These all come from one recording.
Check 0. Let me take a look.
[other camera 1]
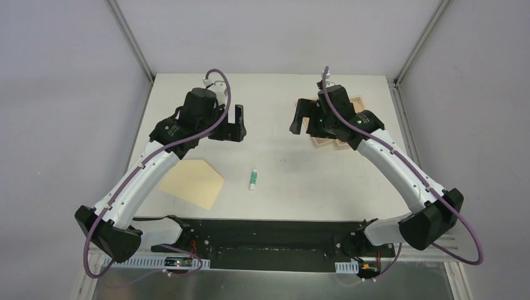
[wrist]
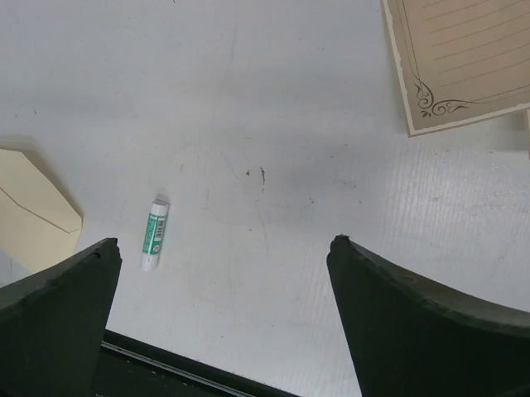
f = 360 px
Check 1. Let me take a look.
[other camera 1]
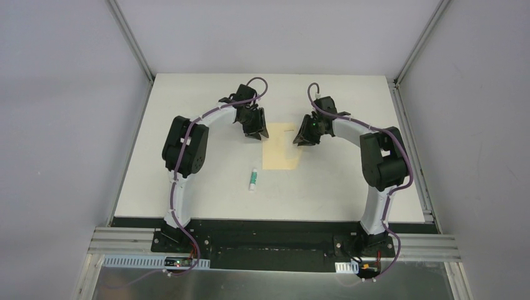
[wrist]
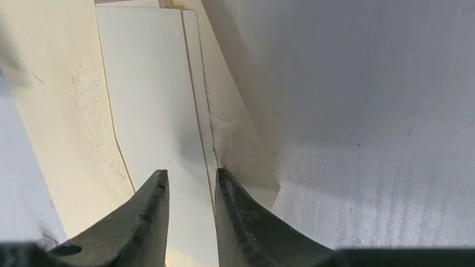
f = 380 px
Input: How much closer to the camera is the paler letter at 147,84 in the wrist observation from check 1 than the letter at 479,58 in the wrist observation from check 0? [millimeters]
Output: 118
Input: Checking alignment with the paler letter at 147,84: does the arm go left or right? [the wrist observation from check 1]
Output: left
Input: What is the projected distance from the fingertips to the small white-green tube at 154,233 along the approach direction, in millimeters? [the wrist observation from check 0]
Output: 149
